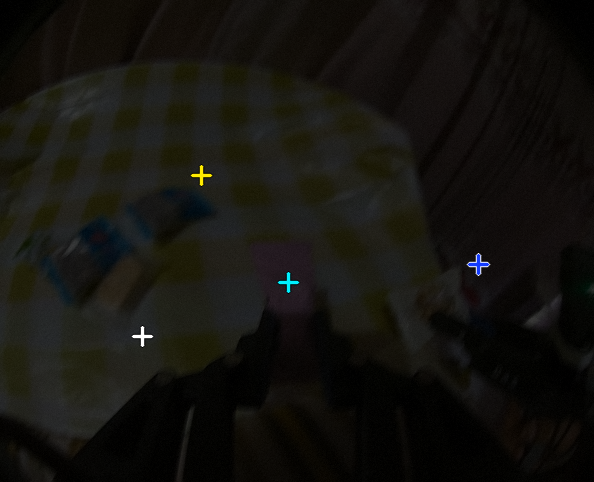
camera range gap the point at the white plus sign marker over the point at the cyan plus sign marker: 1.2 inches
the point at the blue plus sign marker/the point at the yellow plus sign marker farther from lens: The point at the blue plus sign marker
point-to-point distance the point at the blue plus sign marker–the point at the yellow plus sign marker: 68.0 inches
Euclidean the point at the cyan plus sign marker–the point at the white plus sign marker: 5.6 inches
